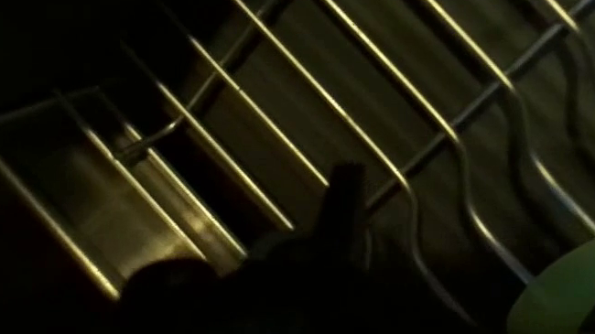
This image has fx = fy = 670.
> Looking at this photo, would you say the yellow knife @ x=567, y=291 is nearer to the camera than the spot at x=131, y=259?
yes
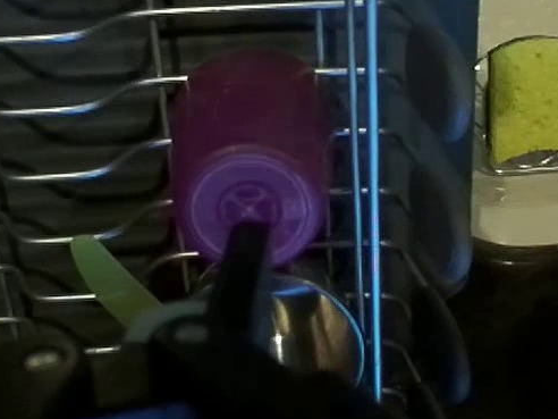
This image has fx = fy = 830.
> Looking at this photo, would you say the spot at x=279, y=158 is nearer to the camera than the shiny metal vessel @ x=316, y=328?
yes
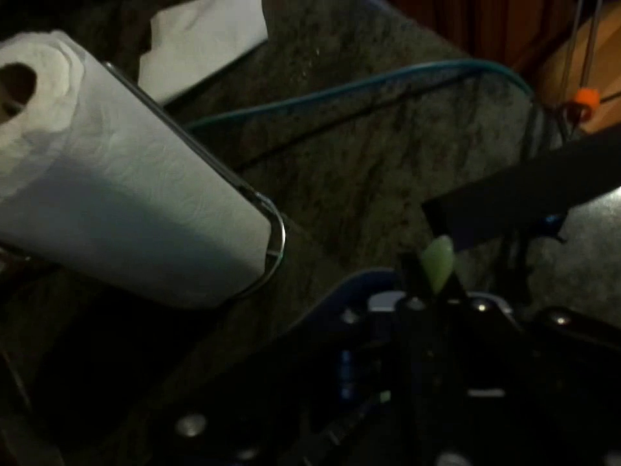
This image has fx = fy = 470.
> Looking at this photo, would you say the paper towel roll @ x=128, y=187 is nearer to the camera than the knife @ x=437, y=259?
no
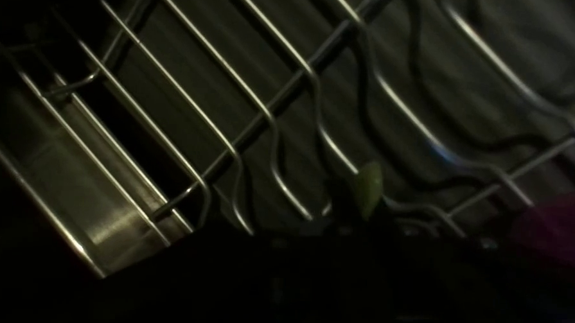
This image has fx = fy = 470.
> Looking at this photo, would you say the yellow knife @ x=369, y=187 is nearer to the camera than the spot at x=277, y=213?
yes
